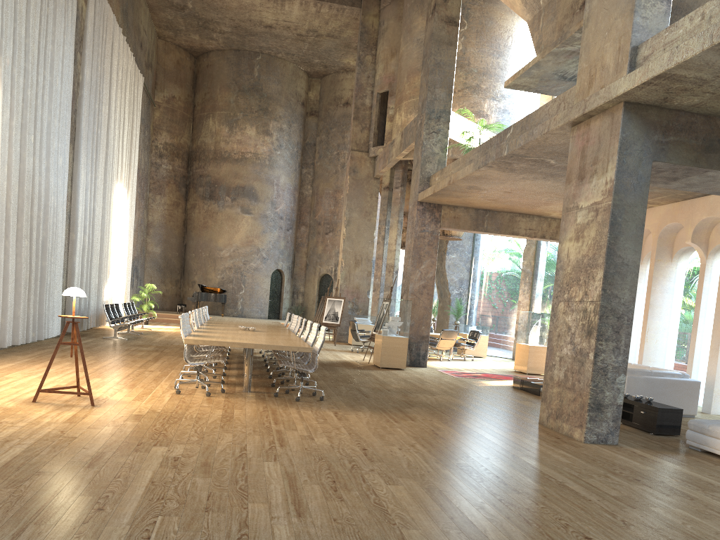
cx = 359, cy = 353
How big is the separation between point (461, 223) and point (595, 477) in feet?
32.4

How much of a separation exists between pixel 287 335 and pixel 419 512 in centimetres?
620

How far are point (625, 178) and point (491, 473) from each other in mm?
3826

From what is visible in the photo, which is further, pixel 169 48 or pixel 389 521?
pixel 169 48

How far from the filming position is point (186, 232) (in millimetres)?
27807

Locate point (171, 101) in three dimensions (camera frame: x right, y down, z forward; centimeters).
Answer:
(-801, -1070, 2623)

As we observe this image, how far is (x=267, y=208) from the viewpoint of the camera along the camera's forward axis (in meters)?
27.0

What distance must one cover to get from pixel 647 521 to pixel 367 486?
80.1 inches

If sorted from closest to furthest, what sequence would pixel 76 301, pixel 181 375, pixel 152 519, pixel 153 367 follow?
1. pixel 152 519
2. pixel 181 375
3. pixel 153 367
4. pixel 76 301

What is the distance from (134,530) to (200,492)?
77cm

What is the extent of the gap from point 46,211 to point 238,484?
10281 millimetres

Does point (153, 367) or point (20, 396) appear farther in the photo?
point (153, 367)

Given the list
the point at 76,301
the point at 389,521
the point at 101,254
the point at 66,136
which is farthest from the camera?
the point at 101,254

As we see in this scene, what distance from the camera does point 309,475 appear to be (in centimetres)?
485

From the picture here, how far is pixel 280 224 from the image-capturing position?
27.5 metres

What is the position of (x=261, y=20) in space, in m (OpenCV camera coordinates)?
(-3.69, -12.43, 23.08)

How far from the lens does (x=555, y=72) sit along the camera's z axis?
11958mm

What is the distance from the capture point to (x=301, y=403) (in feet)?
26.9

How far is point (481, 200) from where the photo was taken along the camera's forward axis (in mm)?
13441

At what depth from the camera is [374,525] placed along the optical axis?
387 centimetres

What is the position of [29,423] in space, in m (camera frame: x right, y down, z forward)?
(-3.08, 0.65, 5.76)

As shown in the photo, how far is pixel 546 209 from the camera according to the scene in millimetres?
13867

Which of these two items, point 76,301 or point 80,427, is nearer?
point 80,427
